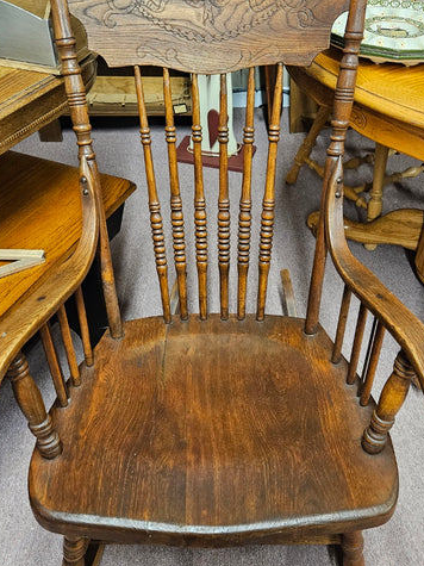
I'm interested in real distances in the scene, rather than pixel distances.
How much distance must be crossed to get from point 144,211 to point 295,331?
127 centimetres

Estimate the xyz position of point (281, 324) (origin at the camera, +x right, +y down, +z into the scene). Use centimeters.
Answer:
(14, 8, 116)

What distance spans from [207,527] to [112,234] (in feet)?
3.05

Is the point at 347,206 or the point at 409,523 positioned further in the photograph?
the point at 347,206

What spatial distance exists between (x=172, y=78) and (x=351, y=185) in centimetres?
111

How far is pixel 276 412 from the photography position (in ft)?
3.23

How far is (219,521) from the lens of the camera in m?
0.84

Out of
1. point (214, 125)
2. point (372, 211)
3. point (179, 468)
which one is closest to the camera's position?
point (179, 468)

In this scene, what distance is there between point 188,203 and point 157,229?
1.06 m

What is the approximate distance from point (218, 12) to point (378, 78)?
0.45 metres

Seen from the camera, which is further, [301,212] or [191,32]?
[301,212]

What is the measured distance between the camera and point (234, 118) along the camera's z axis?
280 centimetres

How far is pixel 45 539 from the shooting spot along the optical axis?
1322 millimetres

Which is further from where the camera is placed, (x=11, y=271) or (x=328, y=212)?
(x=11, y=271)

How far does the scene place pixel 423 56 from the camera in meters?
1.21

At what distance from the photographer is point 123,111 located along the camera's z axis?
8.68ft

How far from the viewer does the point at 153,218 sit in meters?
1.10

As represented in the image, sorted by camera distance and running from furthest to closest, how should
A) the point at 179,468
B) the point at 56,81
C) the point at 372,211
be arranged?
the point at 372,211
the point at 56,81
the point at 179,468

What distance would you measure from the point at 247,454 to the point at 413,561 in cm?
62

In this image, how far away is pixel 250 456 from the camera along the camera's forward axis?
92cm

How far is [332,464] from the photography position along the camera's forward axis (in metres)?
0.89

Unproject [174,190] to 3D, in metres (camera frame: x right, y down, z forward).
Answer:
(-0.07, -0.18, 1.09)

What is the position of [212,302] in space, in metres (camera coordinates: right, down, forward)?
(0.00, 0.06, 1.87)
